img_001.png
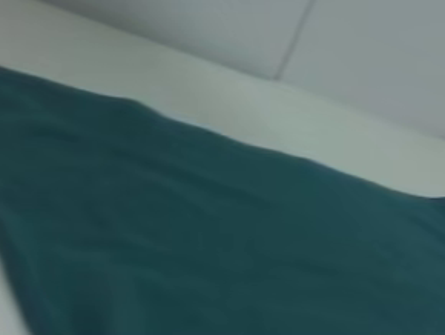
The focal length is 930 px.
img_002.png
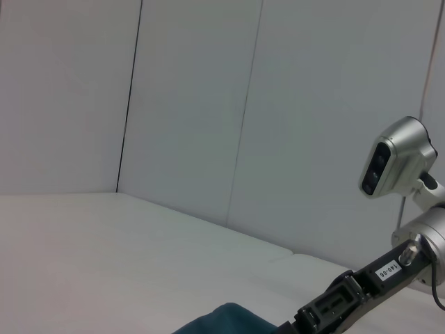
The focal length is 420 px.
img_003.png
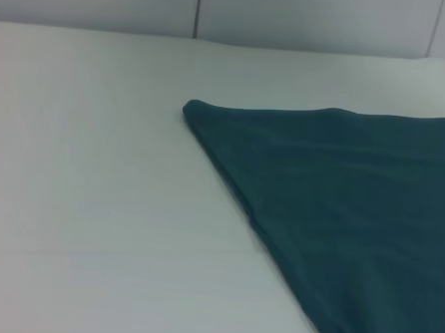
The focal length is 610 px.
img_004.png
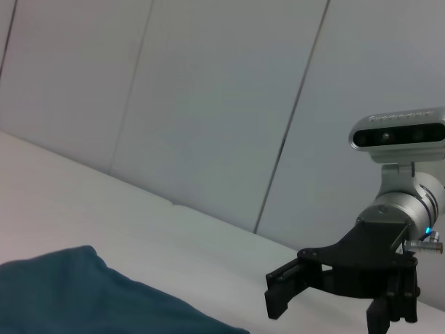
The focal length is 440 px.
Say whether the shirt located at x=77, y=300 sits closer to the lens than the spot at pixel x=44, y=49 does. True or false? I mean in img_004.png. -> true
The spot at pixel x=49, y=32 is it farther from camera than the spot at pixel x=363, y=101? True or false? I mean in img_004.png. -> true
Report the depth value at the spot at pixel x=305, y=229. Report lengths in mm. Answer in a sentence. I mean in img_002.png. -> It's 932 mm away.
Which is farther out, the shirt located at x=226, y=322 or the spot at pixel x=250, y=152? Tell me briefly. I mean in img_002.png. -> Farther: the spot at pixel x=250, y=152
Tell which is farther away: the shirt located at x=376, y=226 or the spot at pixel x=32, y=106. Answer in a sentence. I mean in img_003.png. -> The spot at pixel x=32, y=106 lies farther out.
